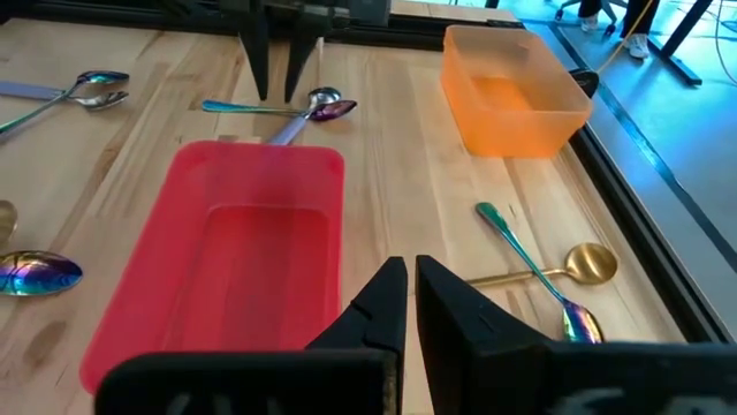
the camera and point (495, 47) less than 83cm apart? Yes or no?

Yes

How do point (669, 377) and the iridescent spoon at (248, 110) compare, which is closer to the camera?

point (669, 377)

What's the depth to the silver spoon at (313, 106) (cm)? Leave out the unit.

44.0

Less than 100cm from the camera: is that where point (598, 70) is? Yes or no?

No

